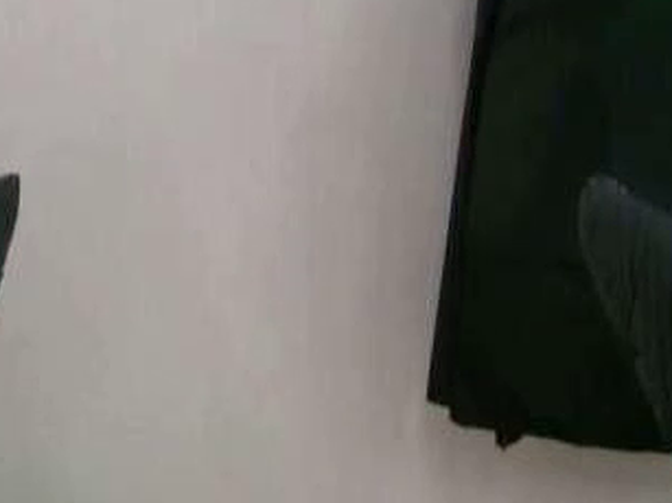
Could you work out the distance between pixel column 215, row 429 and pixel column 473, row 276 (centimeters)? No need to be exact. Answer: ~23 cm
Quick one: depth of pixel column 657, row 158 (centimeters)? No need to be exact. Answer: ~44 cm
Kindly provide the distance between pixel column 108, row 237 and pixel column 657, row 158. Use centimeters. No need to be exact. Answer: ~37 cm
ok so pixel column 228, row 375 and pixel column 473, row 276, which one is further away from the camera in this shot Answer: pixel column 228, row 375
